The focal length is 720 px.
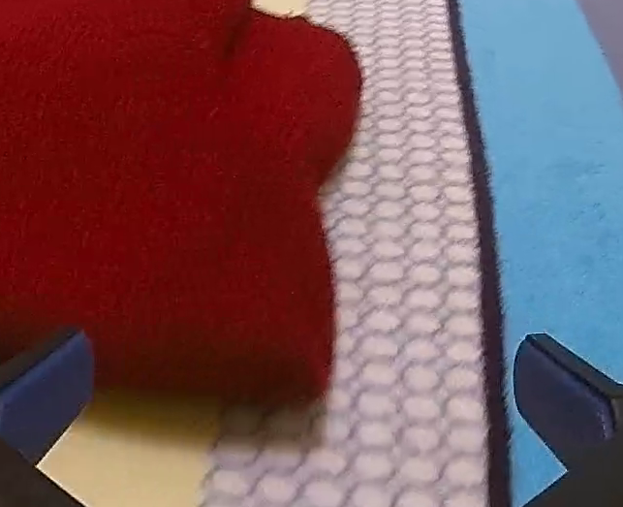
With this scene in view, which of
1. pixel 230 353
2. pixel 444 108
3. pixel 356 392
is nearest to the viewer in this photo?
pixel 230 353

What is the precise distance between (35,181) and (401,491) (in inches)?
7.56

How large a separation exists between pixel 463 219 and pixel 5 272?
21.7cm

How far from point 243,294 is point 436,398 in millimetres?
91

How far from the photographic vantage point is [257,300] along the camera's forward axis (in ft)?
0.844

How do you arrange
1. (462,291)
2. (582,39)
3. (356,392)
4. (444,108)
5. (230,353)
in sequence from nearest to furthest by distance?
(230,353) → (356,392) → (462,291) → (444,108) → (582,39)

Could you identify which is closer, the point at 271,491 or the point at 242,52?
the point at 271,491

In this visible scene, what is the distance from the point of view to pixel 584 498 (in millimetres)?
68

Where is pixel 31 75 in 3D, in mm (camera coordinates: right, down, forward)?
(-132, -81, 316)

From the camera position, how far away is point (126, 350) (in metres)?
0.257

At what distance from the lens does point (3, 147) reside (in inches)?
11.73

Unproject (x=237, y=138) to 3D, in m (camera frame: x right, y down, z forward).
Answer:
(-0.031, -0.048, 0.303)

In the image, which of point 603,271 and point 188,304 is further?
point 603,271

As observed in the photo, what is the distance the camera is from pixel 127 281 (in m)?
0.263

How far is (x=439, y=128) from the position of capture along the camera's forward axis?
408 millimetres

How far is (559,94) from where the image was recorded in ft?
1.424

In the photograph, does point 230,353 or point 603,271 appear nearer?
point 230,353

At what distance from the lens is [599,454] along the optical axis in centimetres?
7.5

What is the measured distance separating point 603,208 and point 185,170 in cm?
21.6

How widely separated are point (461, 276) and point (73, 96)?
195mm

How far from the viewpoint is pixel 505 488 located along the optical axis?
0.843ft

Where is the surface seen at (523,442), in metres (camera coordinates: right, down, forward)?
(0.082, 0.075, 0.270)

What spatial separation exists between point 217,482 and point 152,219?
10.3cm
